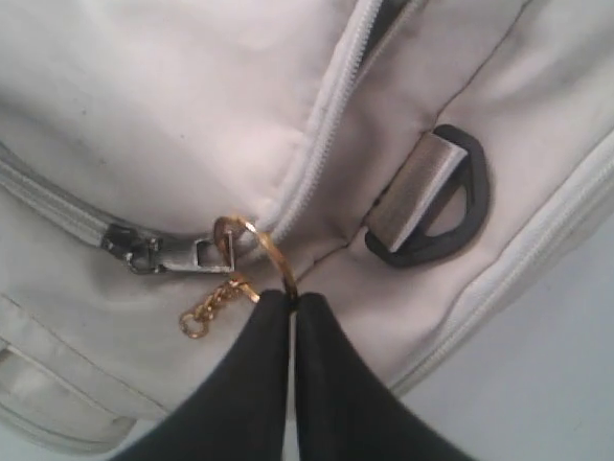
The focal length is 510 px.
Work out whether the surface at [180, 459] or the surface at [501, 385] is the more distant one.
=> I think the surface at [501, 385].
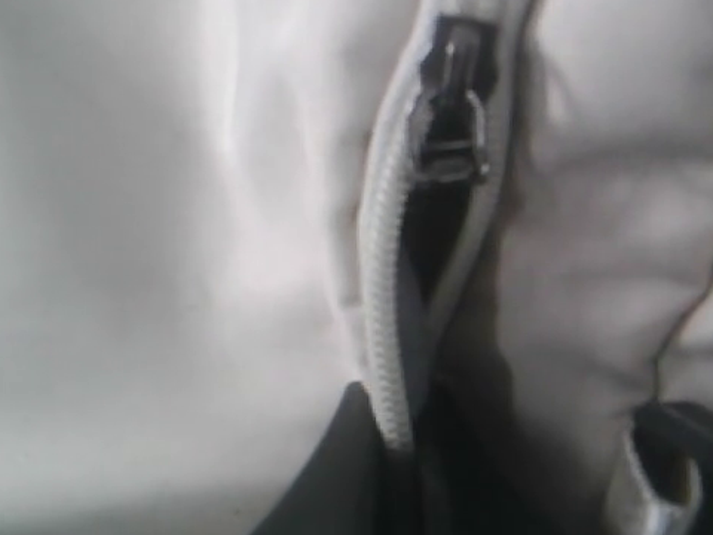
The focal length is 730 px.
Work out whether the surface at [597, 369] or the surface at [189, 225] is the more distant one.
=> I think the surface at [189, 225].
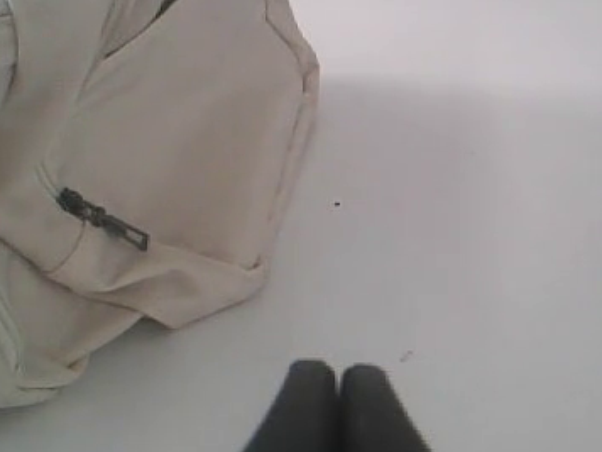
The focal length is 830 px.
Work out whether the surface at [555, 31] or the surface at [22, 322] is the more distant one.
=> I think the surface at [555, 31].
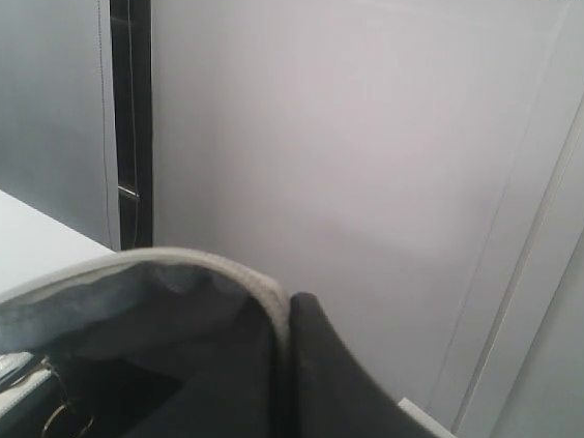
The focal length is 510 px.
Work out whether the surface at [84, 110] or the surface at [424, 257] is the more distant one.
=> I think the surface at [84, 110].
